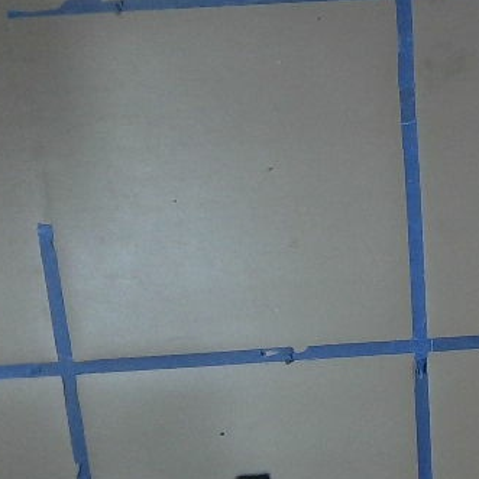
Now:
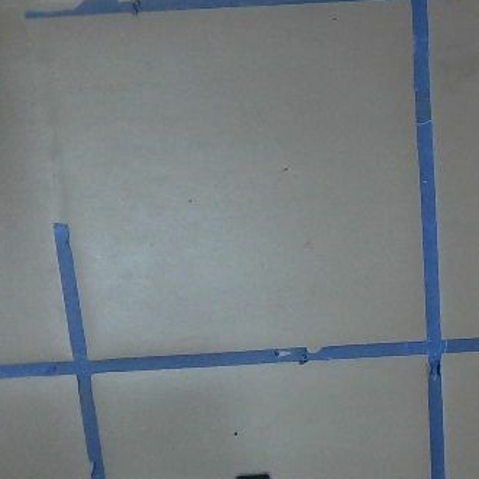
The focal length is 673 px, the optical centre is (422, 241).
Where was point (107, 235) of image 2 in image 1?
[92, 235]
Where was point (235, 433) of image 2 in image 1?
[221, 433]
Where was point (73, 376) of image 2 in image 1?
[57, 378]
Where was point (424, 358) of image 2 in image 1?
[410, 356]
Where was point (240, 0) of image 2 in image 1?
[224, 0]
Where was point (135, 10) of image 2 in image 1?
[118, 10]
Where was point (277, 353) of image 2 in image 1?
[263, 353]
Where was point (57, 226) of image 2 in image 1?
[41, 226]
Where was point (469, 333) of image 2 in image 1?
[455, 332]
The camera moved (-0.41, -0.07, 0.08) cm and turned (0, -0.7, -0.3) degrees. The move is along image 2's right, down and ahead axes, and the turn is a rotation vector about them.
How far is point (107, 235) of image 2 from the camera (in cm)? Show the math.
Match in image 1: (92, 235)
Lens distortion: small
Without the rotation = (92, 235) rotated by (0, 0.7, 0.3) degrees = (102, 233)
Parallax in x = 102 − 107 = -5 px, too small to triangulate
Estimated depth ≈ 45.0 cm
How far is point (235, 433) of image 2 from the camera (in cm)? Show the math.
Match in image 1: (221, 433)
Lens distortion: small
Without the rotation = (221, 433) rotated by (0, 0.7, 0.3) degrees = (229, 431)
Parallax in x = 229 − 235 = -6 px, too small to triangulate
Estimated depth ≈ 47.9 cm
